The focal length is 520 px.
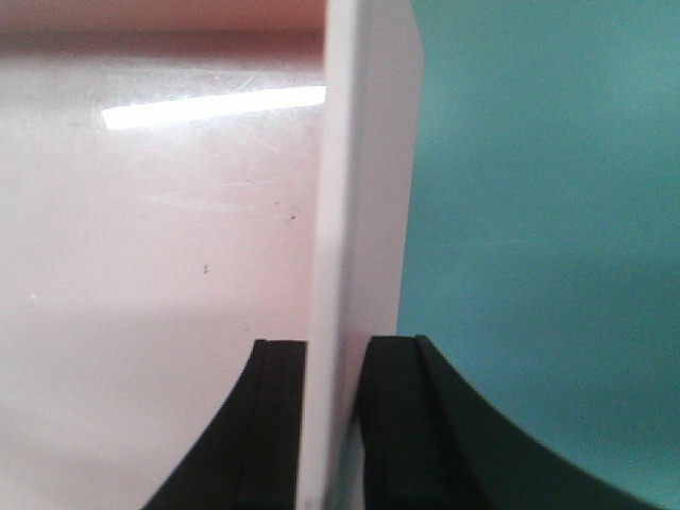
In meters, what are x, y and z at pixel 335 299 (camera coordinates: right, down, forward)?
(-0.001, 0.010, 0.088)

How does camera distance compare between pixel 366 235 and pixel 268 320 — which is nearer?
pixel 366 235

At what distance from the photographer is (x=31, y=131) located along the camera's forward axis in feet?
0.726

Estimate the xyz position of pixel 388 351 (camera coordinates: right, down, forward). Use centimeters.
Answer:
(1.0, 2.3, 10.5)

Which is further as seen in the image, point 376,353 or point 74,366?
point 74,366

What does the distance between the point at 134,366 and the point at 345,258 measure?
0.522 feet

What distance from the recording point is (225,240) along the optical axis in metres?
0.205

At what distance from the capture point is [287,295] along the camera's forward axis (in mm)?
198

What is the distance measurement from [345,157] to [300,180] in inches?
4.38

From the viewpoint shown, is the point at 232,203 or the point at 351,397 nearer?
the point at 351,397

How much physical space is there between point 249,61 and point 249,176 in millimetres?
44

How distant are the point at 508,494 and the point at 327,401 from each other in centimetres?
2.8

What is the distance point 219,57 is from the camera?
20.3 cm

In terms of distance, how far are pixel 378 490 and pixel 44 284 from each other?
0.200 metres

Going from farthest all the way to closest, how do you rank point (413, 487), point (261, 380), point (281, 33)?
point (281, 33) > point (261, 380) > point (413, 487)

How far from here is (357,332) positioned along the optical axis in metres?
0.100

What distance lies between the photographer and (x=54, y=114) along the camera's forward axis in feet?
0.719

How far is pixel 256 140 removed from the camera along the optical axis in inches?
7.98

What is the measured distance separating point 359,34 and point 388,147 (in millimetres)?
38

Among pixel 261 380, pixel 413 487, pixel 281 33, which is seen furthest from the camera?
pixel 281 33

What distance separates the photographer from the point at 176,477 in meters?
0.070

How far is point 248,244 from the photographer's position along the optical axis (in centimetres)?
20.3

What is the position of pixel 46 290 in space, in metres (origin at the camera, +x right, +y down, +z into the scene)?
(-0.124, 0.022, 0.224)
